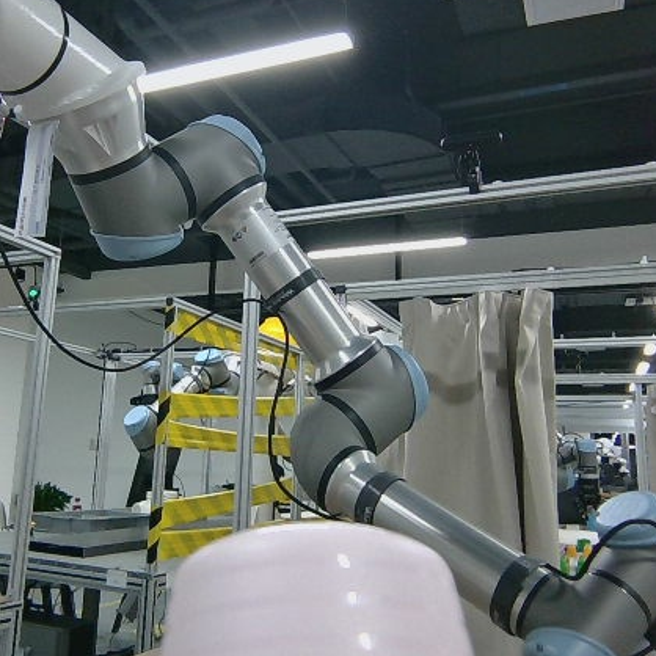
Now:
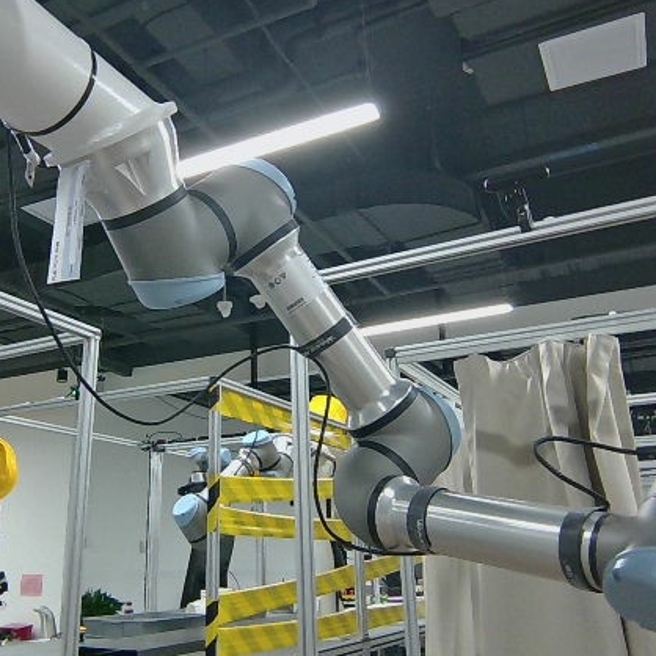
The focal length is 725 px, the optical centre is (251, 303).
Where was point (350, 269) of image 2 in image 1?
[313, 212]
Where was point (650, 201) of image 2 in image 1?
[592, 175]
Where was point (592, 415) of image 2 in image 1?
[519, 363]
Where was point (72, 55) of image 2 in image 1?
[46, 17]
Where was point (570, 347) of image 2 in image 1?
[508, 297]
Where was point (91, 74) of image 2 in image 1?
[64, 36]
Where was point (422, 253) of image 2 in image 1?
[381, 203]
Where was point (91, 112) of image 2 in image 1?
[63, 75]
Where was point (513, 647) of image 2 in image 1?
hidden
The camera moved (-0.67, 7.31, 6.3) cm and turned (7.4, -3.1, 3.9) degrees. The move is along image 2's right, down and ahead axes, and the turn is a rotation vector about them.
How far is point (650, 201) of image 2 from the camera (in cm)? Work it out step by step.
Same point in image 1: (592, 175)
Lens distortion: small
Corrected for the turn = (592, 175) rotated by (-7.4, 3.1, -3.9) degrees = (629, 243)
Shift in y = 243 - 201 = 42 px
Pixels from centre = 243 - 303 = -60 px
Depth = (focal length · move down - pixels from centre · move ahead) / shift = (725 · 7.31 - (-60) · 6.3) / 42 = (5299.75 - (-378)) / 42 = 5677.75 / 42 = 135.2 cm
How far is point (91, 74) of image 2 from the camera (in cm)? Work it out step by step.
Same point in image 1: (64, 36)
Lens distortion: small
Corrected for the turn = (64, 36) rotated by (-7.4, 3.1, -3.9) degrees = (98, 152)
Shift in y = 152 - 74 = 78 px
Pixels from centre = 152 - 303 = -151 px
Depth = (focal length · move down - pixels from centre · move ahead) / shift = (725 · 7.31 - (-151) · 6.3) / 78 = (5299.75 - (-951.3)) / 78 = 6251.05 / 78 = 80.1 cm
